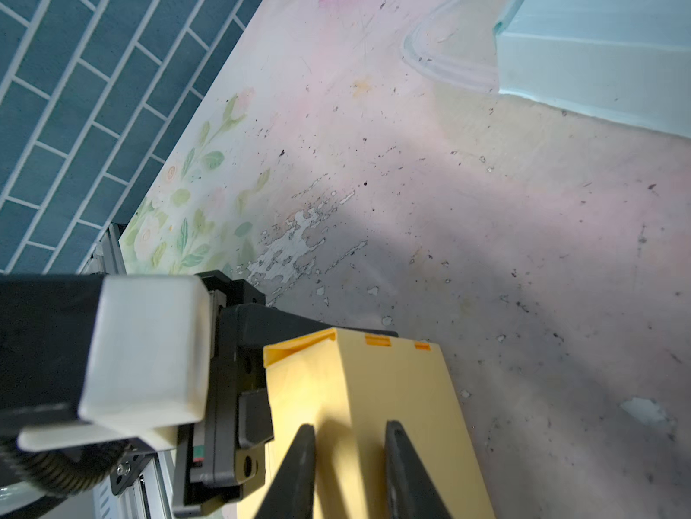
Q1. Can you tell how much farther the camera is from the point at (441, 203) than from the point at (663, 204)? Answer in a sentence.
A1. The range offset of the point at (441, 203) beyond the point at (663, 204) is 2.4 inches.

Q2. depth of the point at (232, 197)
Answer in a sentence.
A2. In this image, the depth of the point at (232, 197) is roughly 13.7 inches.

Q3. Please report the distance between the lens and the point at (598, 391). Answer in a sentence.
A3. From the viewpoint of this photo, the point at (598, 391) is 5.4 inches away.

